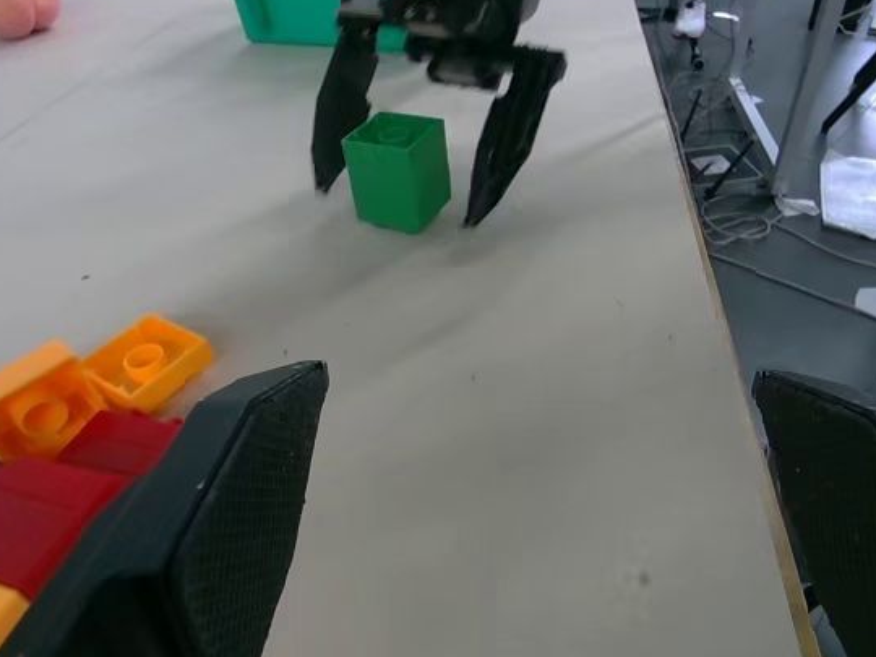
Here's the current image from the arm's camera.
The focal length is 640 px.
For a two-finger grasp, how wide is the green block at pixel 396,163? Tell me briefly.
About 1.7 in.
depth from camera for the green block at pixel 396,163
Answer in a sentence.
The camera is 10.9 in from the green block at pixel 396,163.
